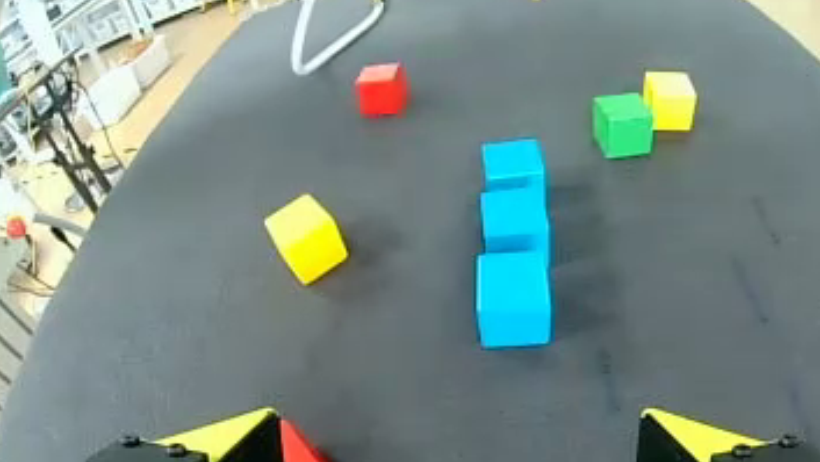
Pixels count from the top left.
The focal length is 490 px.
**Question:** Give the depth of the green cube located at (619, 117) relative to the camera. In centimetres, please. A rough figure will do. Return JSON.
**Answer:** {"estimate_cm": 28}

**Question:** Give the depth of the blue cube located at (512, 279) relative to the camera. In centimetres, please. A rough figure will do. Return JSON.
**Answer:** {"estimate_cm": 20}

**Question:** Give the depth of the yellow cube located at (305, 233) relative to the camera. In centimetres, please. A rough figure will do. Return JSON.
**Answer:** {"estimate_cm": 24}

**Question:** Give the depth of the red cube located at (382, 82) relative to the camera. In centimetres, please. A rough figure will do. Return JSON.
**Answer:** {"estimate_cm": 35}

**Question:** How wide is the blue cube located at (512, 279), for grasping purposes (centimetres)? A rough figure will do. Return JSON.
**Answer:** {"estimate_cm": 3}

